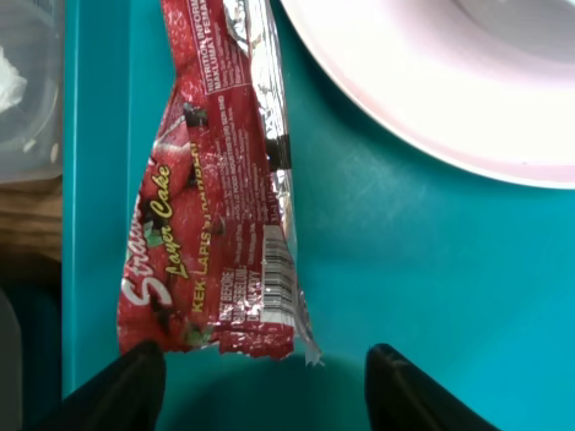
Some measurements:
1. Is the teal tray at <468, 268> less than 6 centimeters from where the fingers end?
no
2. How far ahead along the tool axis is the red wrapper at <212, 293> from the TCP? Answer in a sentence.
Projected onto the approach axis, the distance from the fingertips to the red wrapper at <212, 293> comes to 4.0 centimeters.
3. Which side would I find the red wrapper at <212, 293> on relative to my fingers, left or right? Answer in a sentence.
To reach the red wrapper at <212, 293>, the hand has to go left.
